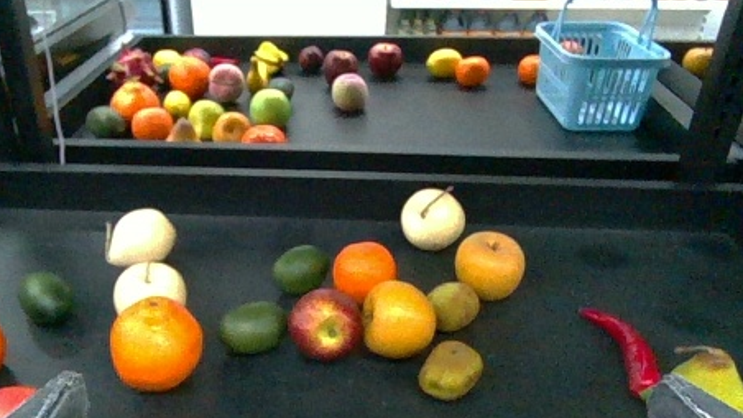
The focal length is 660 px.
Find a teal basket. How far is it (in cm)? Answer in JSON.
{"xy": [599, 88], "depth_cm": 149.9}
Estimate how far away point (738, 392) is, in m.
0.62
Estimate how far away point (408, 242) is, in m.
0.98
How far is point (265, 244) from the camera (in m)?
0.97
